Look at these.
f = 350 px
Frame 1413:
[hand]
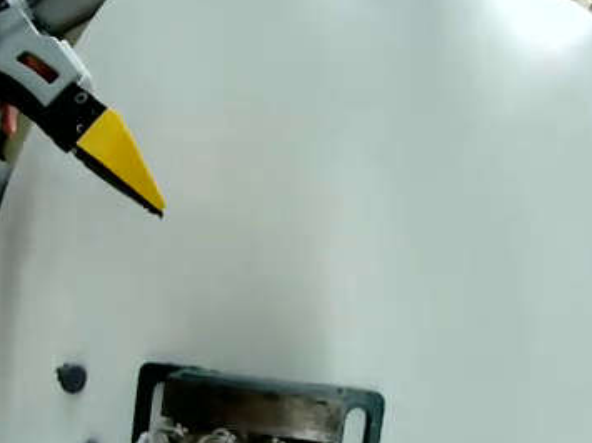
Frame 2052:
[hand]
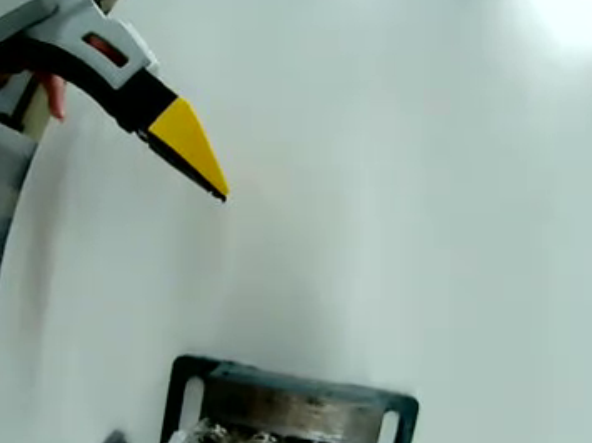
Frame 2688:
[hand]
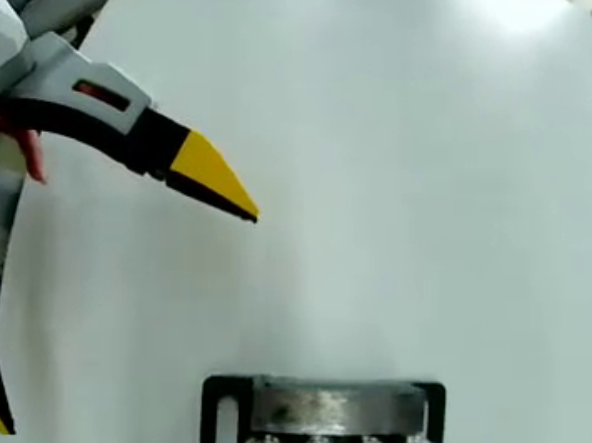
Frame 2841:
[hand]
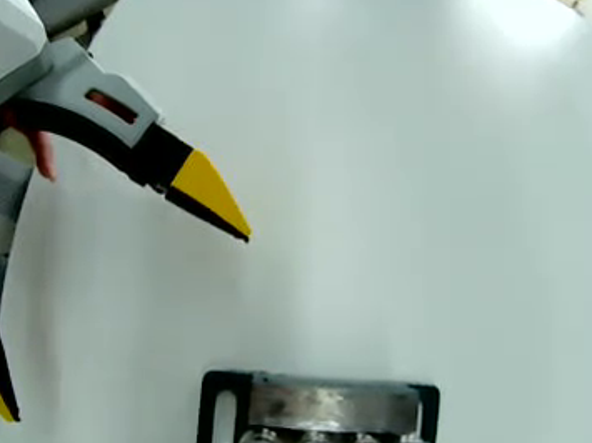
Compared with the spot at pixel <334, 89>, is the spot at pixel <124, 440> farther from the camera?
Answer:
No.
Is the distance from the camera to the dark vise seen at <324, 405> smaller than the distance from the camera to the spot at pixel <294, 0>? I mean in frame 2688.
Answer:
Yes.
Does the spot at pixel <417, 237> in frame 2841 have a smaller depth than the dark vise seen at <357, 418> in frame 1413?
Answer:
No.
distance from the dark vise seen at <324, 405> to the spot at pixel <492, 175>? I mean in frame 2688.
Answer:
21.1 centimetres.
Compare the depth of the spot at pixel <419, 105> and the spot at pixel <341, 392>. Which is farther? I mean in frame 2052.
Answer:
The spot at pixel <419, 105>.
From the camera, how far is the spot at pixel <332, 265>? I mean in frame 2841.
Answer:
21.2 centimetres.
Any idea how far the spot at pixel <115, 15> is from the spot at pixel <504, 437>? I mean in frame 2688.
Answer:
51.5 centimetres.
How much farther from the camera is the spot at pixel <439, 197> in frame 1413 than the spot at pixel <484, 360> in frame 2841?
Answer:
3.2 centimetres.
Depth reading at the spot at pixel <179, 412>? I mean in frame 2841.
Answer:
17.1 centimetres.
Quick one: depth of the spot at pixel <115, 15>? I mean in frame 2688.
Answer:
31.1 centimetres.
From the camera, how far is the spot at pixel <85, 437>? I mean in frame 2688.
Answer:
15.5 centimetres.
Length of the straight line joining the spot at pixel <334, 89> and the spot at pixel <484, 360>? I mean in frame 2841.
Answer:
22.5 centimetres.
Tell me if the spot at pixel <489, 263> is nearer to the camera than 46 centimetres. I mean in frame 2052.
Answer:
Yes.
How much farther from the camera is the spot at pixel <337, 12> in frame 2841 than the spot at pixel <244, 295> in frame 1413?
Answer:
12.5 centimetres.
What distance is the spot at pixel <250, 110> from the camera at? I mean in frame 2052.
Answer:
23.6 centimetres.
